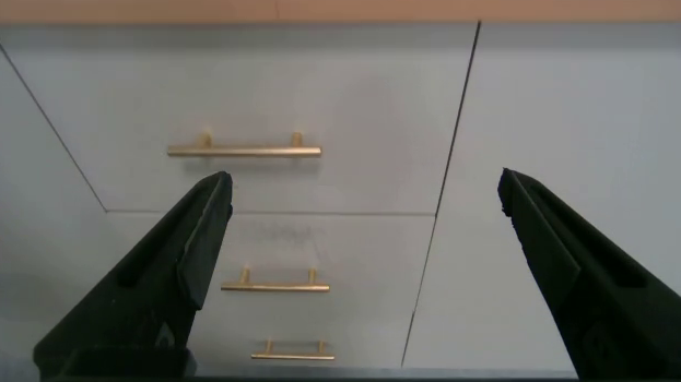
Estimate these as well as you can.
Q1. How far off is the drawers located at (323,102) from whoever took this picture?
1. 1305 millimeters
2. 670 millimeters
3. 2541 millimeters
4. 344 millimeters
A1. 4.

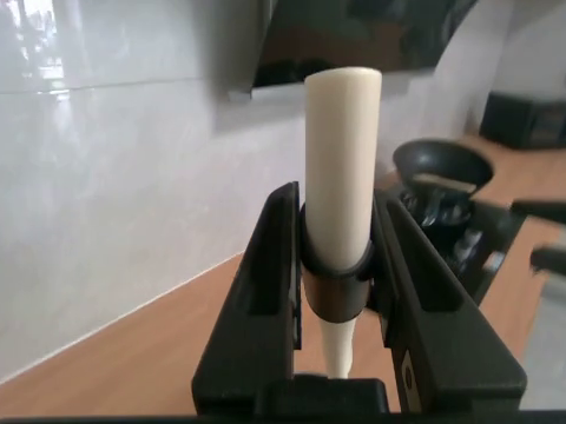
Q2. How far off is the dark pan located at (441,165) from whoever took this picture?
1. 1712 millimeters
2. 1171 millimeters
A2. 2.

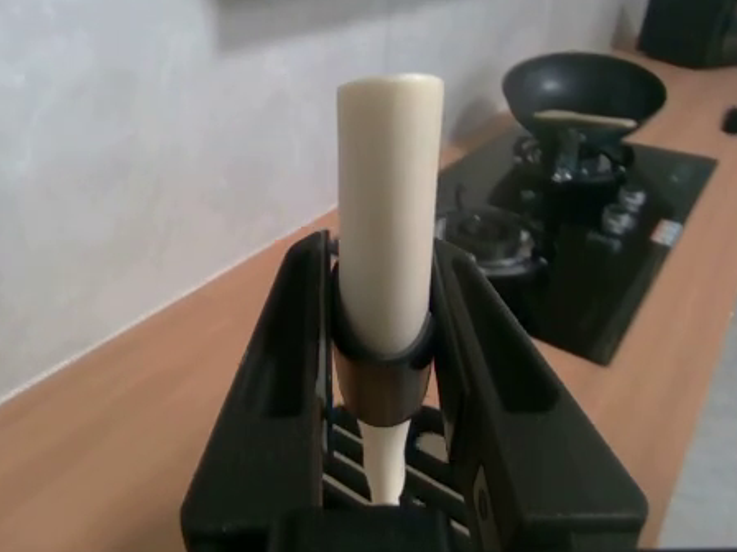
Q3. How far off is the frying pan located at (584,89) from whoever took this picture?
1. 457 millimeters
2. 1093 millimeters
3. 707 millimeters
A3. 2.

